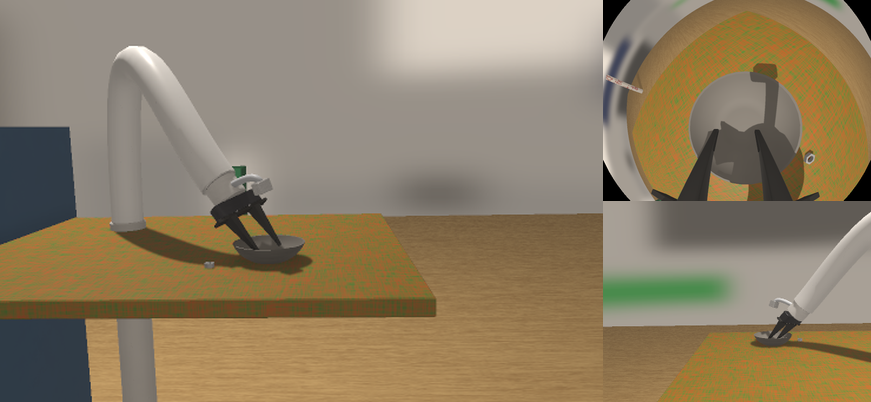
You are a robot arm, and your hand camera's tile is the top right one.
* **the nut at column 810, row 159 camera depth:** 86 mm
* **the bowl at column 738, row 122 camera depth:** 125 mm
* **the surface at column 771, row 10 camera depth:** 1138 mm
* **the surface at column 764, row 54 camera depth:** 145 mm
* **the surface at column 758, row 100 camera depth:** 122 mm
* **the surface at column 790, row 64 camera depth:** 130 mm
